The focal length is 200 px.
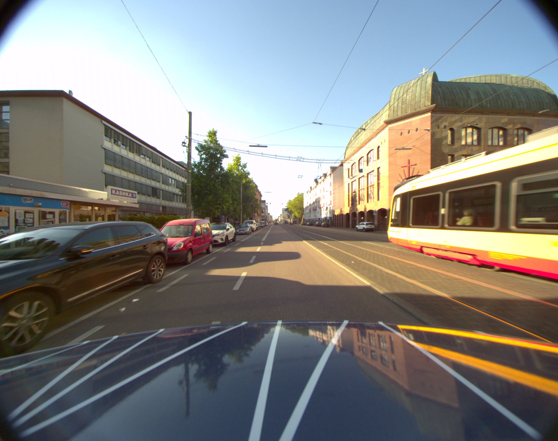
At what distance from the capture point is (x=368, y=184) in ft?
117

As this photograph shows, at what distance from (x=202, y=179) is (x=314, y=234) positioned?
16.3 m

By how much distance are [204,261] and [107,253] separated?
15.7 feet

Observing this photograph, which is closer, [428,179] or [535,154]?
[535,154]

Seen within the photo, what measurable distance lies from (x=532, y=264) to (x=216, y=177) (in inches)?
1116

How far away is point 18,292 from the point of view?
2466 mm

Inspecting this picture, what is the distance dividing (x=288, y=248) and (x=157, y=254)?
7347 millimetres

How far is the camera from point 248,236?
72.2 feet

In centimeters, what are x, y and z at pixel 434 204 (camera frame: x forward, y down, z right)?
(752, -69, 591)

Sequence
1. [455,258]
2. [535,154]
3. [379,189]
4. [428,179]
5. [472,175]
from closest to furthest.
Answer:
[535,154], [472,175], [455,258], [428,179], [379,189]

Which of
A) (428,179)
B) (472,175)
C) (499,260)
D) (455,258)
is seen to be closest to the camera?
(499,260)

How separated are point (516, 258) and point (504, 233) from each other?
0.64 meters

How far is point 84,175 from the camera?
77.8 feet

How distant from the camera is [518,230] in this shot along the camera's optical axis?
4782mm

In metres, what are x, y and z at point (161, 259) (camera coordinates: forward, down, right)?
(5.48, 1.03, -3.31)

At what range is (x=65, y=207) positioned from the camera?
11689 millimetres

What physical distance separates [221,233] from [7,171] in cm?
2989

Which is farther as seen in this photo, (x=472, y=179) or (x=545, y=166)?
(x=472, y=179)

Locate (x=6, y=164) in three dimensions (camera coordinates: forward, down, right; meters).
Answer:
(22.25, -6.56, -31.04)

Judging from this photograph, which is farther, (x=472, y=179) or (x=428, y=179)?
(x=428, y=179)

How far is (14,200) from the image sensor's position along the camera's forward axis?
9.43m

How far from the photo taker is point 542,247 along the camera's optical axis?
163 inches

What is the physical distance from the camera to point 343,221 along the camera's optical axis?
48.2 metres
